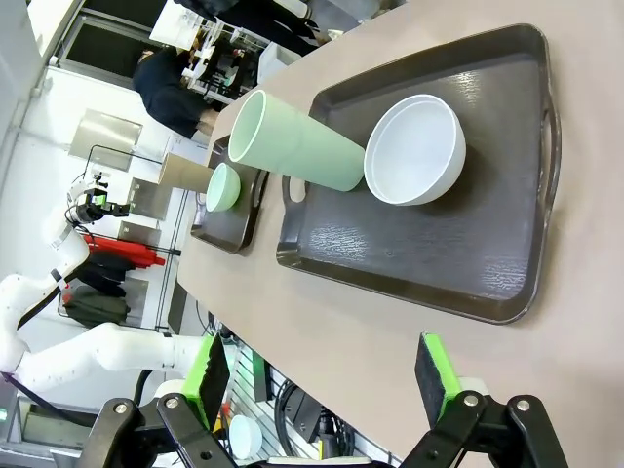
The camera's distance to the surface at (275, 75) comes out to 79 cm.
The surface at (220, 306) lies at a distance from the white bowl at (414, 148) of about 55 cm.
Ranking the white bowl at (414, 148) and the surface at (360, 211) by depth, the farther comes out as the surface at (360, 211).
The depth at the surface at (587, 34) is 22 cm.
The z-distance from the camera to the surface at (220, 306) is 76 cm.
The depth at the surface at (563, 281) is 23 cm.
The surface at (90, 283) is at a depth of 354 cm.
